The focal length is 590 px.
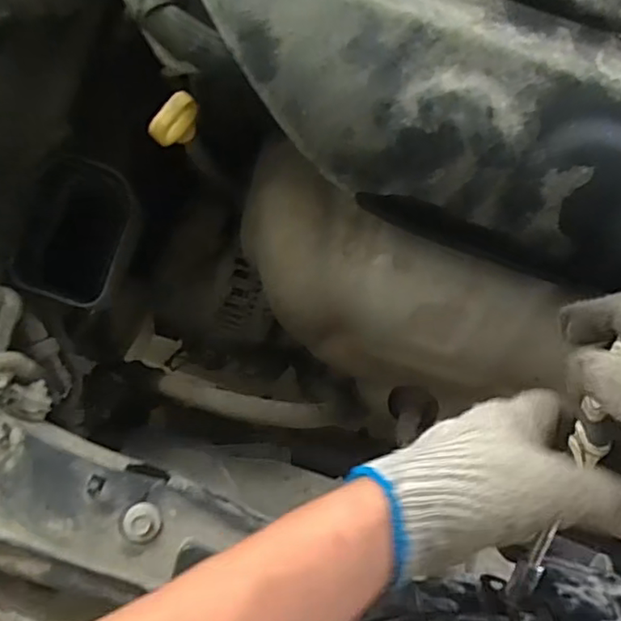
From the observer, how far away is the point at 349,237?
1.501 feet

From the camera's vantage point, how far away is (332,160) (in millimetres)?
353

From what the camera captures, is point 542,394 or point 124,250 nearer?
point 542,394

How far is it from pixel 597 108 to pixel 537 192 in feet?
0.171

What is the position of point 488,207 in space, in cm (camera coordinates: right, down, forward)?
(10.5, -6.1, 35.2)

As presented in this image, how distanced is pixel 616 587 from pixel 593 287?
0.182m

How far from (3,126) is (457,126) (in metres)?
0.297

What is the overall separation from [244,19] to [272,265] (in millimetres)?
190

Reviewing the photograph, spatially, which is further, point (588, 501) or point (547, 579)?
point (547, 579)

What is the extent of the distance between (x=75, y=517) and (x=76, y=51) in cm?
32.9

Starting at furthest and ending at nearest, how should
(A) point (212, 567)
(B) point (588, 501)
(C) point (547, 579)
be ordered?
(C) point (547, 579)
(B) point (588, 501)
(A) point (212, 567)

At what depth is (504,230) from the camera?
0.360 m

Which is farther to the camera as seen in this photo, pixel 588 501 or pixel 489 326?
pixel 489 326

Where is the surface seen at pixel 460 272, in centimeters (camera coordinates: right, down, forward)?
(11.0, -2.8, 43.7)

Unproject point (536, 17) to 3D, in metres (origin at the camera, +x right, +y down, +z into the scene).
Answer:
(0.124, -0.161, 0.327)

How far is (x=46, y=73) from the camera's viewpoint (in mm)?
419

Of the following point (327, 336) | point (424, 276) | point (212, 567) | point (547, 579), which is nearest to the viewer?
point (212, 567)

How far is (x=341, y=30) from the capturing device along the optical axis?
32.1 centimetres

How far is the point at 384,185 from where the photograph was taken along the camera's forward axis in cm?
35.6

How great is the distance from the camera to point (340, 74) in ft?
1.074

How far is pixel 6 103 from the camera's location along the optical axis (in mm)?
396

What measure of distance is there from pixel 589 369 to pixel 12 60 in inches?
15.74

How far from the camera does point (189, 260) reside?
579 mm
